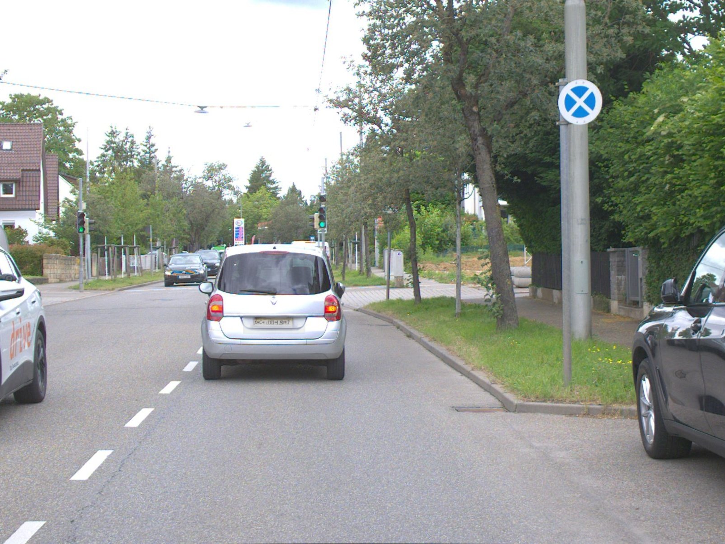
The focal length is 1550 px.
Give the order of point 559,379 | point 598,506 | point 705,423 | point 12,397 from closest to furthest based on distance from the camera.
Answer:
1. point 598,506
2. point 705,423
3. point 12,397
4. point 559,379

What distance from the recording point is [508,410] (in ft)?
49.5

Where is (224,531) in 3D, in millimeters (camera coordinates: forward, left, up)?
(8600, 764, -1431)

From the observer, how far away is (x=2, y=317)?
1308 centimetres

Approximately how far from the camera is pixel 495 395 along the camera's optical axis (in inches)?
653

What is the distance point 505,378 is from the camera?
1733 cm

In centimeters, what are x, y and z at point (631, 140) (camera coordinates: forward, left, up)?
(2544, -440, 214)

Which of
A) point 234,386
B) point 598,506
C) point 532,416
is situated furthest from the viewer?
point 234,386

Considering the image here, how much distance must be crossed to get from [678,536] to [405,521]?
1552 mm

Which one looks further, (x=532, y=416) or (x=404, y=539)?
(x=532, y=416)

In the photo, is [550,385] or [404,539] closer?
[404,539]

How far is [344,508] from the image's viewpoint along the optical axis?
937cm

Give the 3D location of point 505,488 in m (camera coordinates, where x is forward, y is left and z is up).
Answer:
(10.22, -0.94, -1.41)

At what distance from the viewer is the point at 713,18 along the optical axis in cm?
3031

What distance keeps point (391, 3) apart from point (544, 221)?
14.7 metres

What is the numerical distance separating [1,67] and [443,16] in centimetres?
1490

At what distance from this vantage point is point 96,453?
1194 cm

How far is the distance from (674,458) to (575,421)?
3082mm

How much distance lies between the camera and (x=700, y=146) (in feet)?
67.4

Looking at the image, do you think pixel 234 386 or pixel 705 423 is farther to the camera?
pixel 234 386

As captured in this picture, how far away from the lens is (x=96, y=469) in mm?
11013

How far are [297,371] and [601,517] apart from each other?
8940 millimetres

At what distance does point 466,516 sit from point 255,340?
7934 millimetres
